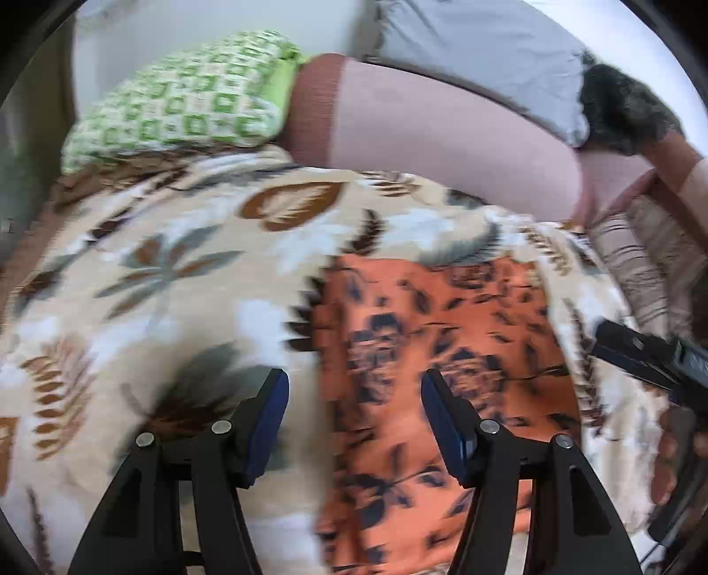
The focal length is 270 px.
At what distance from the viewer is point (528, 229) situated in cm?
47.6

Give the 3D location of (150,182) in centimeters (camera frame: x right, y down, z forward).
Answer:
(-35.7, -21.6, 34.5)

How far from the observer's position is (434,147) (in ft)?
1.471

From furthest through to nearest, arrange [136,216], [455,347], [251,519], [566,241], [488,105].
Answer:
[566,241], [488,105], [136,216], [455,347], [251,519]

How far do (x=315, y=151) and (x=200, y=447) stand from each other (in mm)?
515

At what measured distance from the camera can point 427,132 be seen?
434 mm

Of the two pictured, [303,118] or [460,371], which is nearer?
[460,371]

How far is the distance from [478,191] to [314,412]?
1.717ft

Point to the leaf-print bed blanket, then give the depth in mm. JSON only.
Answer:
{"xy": [168, 274], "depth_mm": 283}

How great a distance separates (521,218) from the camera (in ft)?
1.639

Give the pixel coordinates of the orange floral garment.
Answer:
(434, 363)

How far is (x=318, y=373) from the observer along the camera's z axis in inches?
9.60

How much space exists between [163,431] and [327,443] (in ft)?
0.494

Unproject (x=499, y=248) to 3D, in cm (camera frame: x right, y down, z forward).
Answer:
(25.0, -9.5, 40.8)

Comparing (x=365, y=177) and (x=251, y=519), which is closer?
(x=251, y=519)

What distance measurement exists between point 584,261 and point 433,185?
1.315 feet

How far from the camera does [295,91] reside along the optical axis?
42.9cm

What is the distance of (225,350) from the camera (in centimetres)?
24.4

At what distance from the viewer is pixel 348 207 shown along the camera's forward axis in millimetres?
413
